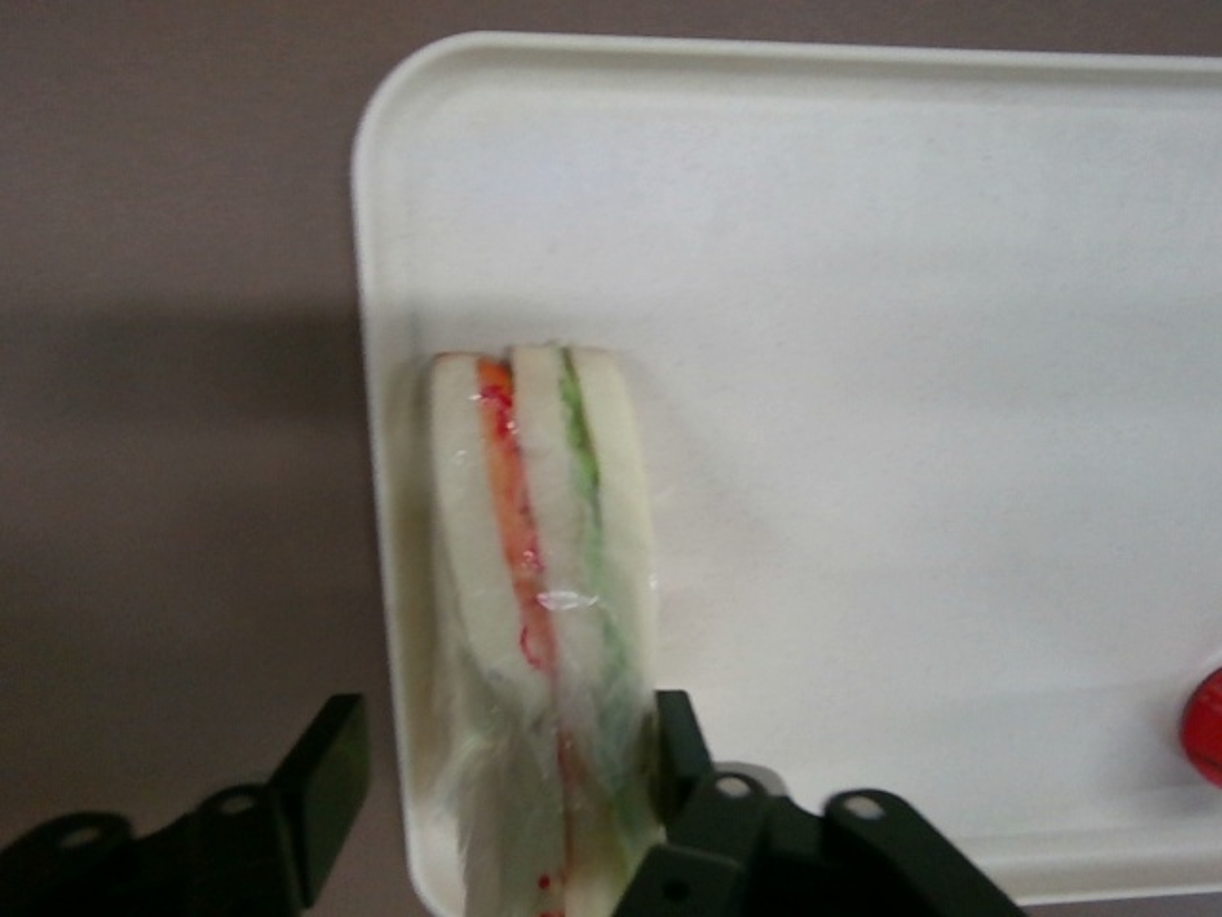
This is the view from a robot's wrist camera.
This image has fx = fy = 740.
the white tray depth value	22.0 cm.
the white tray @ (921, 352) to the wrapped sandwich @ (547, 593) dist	14.0 cm.
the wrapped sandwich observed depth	14.9 cm.
